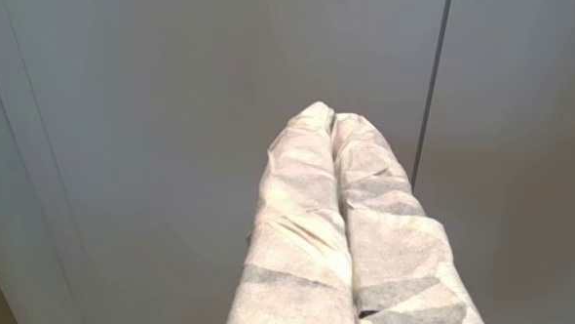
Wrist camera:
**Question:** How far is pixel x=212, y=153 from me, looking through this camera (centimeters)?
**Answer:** Maybe 74.1 centimeters.

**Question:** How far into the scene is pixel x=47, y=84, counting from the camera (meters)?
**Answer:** Depth: 0.723 meters.

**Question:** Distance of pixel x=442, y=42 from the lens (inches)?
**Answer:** 23.1 inches.

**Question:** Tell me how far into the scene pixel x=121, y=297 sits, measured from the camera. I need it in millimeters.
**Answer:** Estimated at 1001 millimeters.

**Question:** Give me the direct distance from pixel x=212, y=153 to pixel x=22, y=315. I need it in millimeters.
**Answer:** Approximately 408 millimeters.

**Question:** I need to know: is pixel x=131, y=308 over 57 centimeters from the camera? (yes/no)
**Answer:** yes

